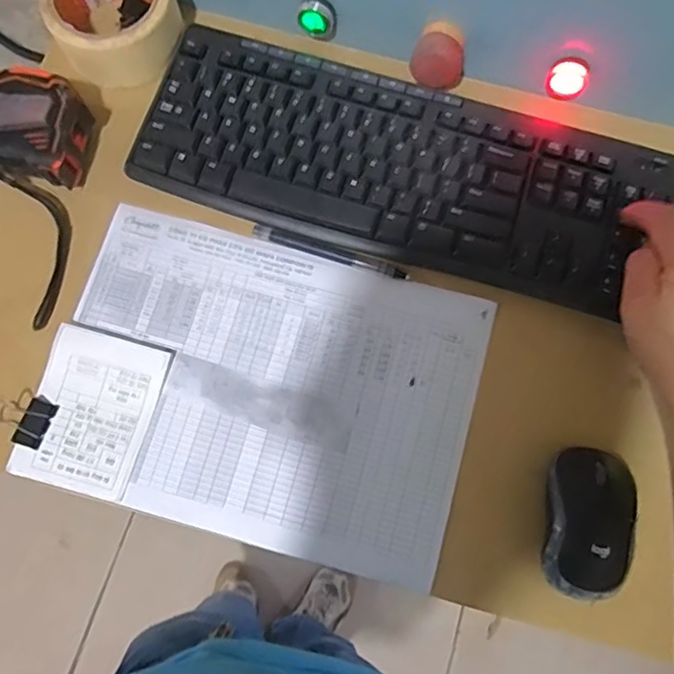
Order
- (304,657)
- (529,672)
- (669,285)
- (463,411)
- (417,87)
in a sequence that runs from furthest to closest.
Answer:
(529,672) → (304,657) → (417,87) → (463,411) → (669,285)

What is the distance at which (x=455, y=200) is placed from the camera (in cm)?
43.6

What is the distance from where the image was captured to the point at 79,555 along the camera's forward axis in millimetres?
1374

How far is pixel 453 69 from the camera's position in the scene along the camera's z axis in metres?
0.46

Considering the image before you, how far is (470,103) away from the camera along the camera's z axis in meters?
0.46

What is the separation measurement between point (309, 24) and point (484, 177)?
18.2 cm

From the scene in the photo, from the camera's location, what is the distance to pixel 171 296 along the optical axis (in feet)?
1.44

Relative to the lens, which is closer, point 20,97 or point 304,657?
point 20,97

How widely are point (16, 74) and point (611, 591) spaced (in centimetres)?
53.8

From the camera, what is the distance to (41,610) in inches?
52.26

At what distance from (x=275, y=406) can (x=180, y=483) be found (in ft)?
0.27

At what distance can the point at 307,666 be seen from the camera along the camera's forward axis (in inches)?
22.91

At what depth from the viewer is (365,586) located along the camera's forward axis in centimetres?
136.7

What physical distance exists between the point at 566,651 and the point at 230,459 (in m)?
1.21

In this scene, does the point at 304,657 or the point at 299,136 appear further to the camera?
the point at 304,657

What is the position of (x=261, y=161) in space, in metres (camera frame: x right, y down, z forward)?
(-0.056, -0.131, 0.446)

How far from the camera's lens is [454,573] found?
39.2 cm

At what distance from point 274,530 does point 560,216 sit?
0.989 ft

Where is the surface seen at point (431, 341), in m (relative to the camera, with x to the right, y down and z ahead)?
(0.069, 0.004, 0.430)

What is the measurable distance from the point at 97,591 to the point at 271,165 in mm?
1260

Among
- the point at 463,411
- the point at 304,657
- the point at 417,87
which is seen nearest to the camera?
the point at 463,411

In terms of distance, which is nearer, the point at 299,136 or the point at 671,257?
the point at 671,257

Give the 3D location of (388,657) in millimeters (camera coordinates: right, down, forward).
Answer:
(118, 736, 1353)
